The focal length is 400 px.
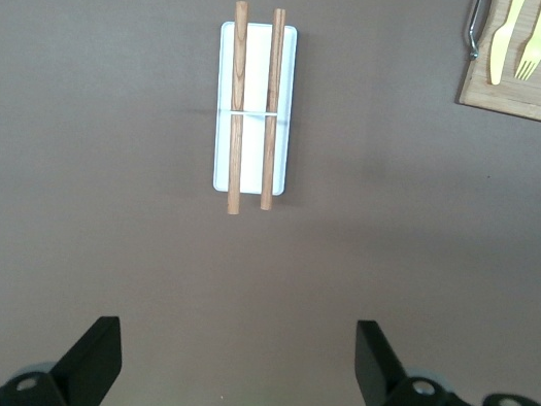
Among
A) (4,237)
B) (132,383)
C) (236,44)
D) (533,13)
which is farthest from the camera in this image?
(132,383)

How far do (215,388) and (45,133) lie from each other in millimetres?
501

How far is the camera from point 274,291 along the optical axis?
0.650m

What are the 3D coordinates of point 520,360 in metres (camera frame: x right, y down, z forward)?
(0.421, 0.264, 0.681)

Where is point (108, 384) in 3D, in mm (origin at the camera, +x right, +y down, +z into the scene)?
(-58, 65, 142)

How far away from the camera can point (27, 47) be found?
0.559m

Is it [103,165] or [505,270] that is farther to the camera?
[505,270]

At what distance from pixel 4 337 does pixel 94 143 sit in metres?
0.373

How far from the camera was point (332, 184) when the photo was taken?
609 mm

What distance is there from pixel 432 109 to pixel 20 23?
60.6 centimetres

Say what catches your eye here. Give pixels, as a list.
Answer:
- flat white rectangular tray (254, 110)

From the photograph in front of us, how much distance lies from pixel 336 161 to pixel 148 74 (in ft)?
0.994

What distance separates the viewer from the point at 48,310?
0.656 m

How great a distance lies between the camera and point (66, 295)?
2.131 feet

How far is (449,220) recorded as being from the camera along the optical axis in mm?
623

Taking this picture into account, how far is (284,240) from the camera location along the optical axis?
63.0cm

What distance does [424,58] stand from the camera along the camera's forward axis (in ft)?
1.857

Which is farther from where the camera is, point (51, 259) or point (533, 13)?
point (51, 259)
